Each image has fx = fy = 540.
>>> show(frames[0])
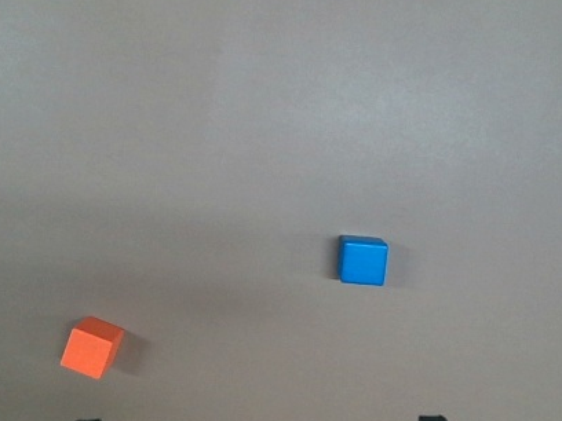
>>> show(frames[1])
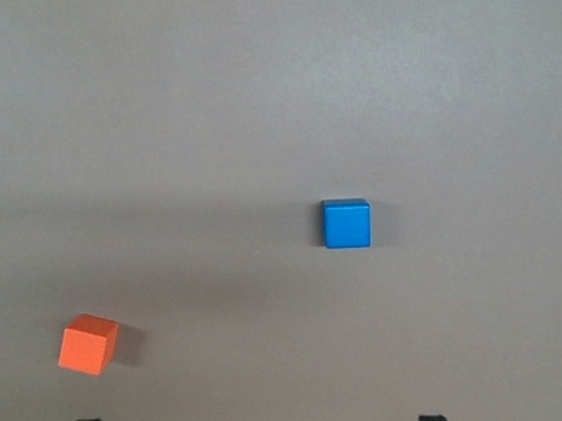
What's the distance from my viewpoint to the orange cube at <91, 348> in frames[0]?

From where the picture was taken, the orange cube at <91, 348> in frames[0] is about 24.4 inches away.

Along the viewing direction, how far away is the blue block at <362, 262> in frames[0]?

The z-distance from the camera to the blue block at <362, 262> in frames[0] is 23.7 inches.

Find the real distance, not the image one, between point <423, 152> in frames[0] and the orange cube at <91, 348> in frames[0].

Going straight from point <423, 152> in frames[0] to the orange cube at <91, 348> in frames[0] covers 17.9 inches.

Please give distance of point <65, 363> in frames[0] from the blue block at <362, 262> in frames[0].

The estimated distance from the blue block at <362, 262> in frames[0] to point <65, 363> in frames[0] is 14.4 inches.

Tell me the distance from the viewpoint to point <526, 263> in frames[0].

The camera is separated from point <526, 263> in frames[0] by 25.5 inches.

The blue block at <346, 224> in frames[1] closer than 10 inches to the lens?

Nope

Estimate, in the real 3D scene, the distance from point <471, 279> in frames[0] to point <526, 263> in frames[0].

The distance separating point <471, 279> in frames[0] and point <526, 263> in frames[0] is roughly 2.8 inches.

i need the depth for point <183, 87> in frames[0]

The range from the camera to point <183, 87> in frames[0] is 25.0 inches.

